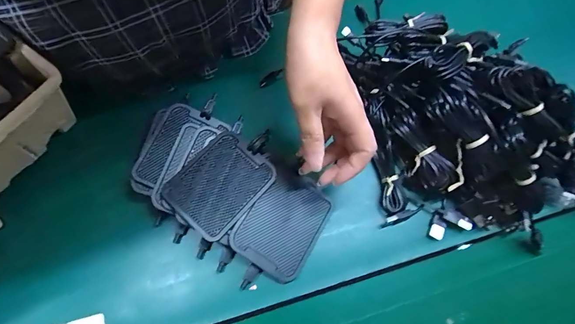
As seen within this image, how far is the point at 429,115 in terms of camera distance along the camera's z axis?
337 mm

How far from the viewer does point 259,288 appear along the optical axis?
0.334 metres

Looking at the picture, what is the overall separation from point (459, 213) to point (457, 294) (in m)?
0.082

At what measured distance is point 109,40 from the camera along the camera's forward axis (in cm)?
30.9

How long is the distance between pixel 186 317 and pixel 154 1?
29.5cm

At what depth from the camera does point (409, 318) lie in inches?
13.17

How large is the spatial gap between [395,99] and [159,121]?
26.3cm

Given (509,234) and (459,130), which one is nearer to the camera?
(459,130)

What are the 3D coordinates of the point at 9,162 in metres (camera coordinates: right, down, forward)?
(-0.276, 0.000, 0.333)

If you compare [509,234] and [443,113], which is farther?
[509,234]

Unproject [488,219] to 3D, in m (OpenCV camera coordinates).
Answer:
(0.204, 0.058, 0.344)

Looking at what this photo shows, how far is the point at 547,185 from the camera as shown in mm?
370

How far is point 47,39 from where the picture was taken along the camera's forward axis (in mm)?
298

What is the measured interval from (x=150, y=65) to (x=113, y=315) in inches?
10.10

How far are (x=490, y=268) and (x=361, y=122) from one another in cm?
22.8

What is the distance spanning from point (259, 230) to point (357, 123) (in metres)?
0.151

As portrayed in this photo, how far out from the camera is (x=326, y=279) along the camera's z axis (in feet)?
1.121

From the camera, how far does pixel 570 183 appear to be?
358mm

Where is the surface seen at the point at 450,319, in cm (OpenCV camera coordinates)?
(16.0, 15.4, 33.3)

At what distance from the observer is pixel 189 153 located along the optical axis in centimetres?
36.4
